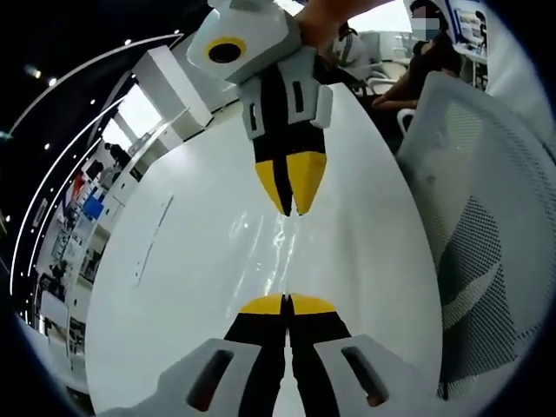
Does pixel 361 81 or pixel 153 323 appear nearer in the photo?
pixel 153 323

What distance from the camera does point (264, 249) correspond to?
261 mm

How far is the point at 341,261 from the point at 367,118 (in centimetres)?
34.2

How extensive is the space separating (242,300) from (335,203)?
0.189 meters

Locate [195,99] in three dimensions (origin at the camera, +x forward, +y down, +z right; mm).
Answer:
(3300, -2496, -1981)

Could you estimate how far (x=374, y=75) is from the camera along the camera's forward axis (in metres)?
1.316

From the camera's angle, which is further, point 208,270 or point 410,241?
point 208,270

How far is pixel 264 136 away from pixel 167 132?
3.300 metres

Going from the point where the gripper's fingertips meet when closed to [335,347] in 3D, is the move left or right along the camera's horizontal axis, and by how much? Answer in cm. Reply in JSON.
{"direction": "right", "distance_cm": 2.3}

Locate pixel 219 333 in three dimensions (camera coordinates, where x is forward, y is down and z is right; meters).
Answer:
(0.203, 0.172, -0.089)

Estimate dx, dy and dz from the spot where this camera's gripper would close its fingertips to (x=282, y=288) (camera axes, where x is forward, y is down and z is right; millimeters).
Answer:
(91, 49, 2)

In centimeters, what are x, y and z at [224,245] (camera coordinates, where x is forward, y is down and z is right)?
(29.6, 6.1, -9.9)

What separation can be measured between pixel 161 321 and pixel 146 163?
3.346m

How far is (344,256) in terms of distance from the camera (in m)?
0.210

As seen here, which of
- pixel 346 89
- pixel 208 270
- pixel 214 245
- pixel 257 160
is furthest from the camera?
pixel 346 89

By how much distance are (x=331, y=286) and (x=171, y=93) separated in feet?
15.563

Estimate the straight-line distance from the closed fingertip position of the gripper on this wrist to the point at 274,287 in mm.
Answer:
109

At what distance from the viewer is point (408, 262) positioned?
0.170 metres

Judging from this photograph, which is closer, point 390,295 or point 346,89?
point 390,295

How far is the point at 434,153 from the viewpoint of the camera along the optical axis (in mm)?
182

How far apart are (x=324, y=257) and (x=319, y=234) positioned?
1.38 inches

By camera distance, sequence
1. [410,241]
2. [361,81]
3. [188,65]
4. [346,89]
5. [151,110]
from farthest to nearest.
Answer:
[151,110] → [188,65] → [361,81] → [346,89] → [410,241]

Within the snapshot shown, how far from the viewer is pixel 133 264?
1.281ft

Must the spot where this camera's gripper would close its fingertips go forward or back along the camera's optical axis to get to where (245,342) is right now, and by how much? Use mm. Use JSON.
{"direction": "back", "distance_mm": 64}

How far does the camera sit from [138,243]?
44.0cm

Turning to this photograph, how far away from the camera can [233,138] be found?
0.562 meters

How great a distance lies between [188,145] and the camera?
778 millimetres
